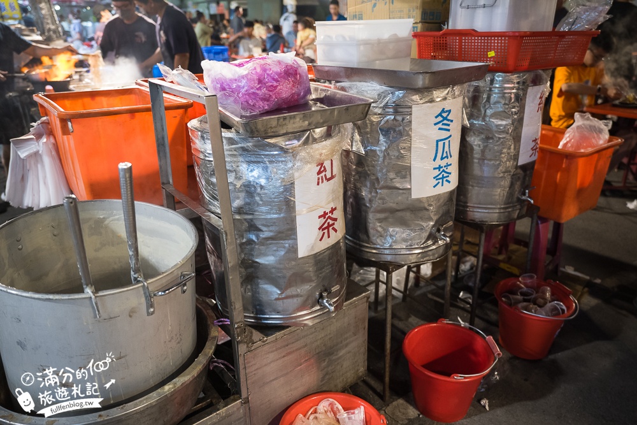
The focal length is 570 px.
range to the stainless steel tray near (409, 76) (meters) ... 1.58
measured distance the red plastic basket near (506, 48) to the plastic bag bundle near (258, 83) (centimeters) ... 93
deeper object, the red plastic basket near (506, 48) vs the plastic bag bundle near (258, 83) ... red plastic basket
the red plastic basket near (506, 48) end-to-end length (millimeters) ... 592
